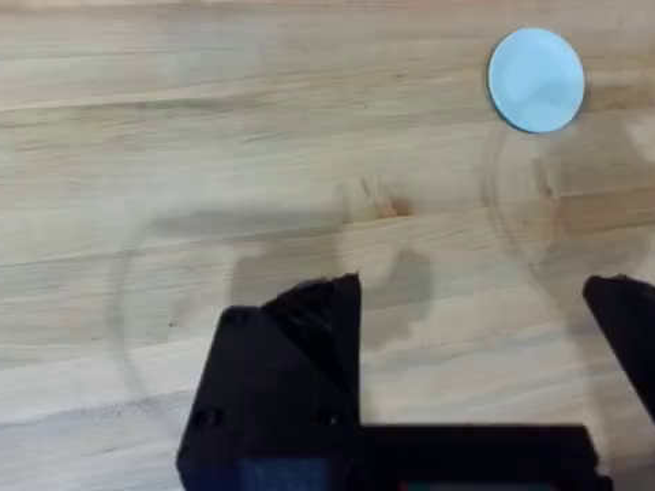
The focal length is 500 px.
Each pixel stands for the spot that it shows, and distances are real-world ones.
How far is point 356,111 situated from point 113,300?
0.30 m

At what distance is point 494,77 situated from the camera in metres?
0.53

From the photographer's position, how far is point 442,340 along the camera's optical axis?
51.8cm

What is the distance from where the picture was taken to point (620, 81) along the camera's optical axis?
0.56m

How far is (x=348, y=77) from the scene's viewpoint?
51.1 cm

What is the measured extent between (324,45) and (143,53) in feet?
0.57

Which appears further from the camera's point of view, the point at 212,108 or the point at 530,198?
the point at 530,198

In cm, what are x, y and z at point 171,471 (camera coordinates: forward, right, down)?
(47.6, -14.6, 21.2)

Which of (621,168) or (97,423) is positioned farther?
(621,168)

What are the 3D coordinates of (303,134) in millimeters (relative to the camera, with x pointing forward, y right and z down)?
(503, -23, -112)

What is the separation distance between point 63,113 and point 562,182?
1.680ft

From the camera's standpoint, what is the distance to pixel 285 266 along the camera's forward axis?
0.50m

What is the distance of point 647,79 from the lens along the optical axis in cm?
56.0

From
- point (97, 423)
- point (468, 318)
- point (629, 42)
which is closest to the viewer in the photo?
point (97, 423)

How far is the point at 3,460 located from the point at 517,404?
499 mm

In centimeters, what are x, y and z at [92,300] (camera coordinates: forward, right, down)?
(47.3, -21.6, 5.1)

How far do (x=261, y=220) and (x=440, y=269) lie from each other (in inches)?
7.57

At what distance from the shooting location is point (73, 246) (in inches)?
18.58

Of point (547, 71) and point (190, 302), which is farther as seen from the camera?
point (547, 71)

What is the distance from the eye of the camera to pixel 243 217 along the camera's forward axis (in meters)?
0.49

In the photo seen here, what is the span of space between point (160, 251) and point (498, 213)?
350mm

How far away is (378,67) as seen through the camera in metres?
0.52

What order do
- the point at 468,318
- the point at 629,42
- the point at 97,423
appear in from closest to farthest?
1. the point at 97,423
2. the point at 468,318
3. the point at 629,42
